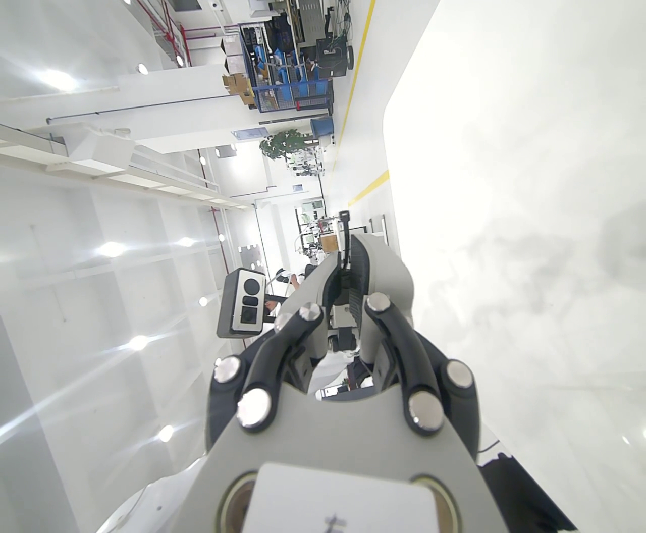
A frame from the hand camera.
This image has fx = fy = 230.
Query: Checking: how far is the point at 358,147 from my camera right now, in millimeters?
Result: Looks like 3416 mm.
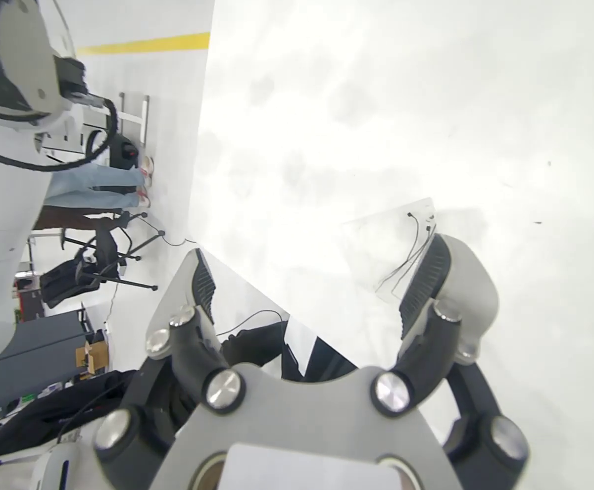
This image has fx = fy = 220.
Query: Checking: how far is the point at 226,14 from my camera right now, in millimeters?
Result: Looks like 384 mm.
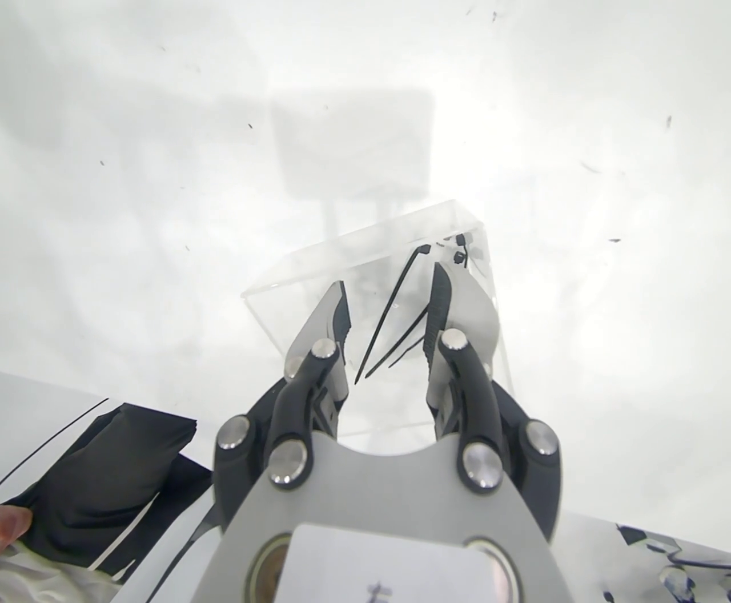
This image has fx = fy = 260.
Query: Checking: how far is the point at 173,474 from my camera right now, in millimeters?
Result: Looks like 632 mm.
